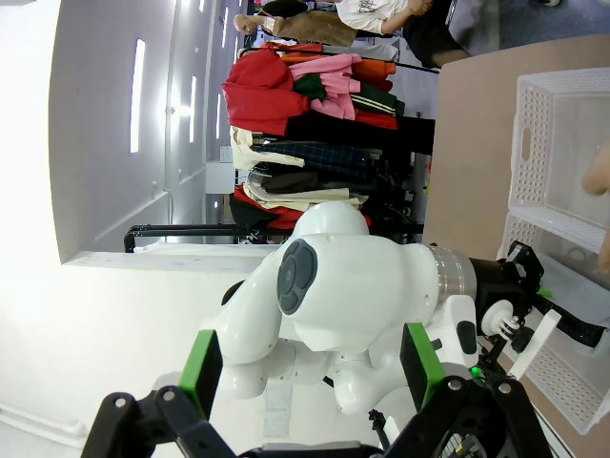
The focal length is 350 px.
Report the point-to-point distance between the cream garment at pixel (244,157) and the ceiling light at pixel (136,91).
approximately 157.2 cm
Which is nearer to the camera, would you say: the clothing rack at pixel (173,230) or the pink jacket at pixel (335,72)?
the pink jacket
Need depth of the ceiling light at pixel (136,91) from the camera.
approximately 255.3 cm
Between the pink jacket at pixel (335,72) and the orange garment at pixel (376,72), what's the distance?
approximately 25.3 cm
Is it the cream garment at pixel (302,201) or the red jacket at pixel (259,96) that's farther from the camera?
the cream garment
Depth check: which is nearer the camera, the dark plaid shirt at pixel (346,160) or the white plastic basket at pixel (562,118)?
the white plastic basket
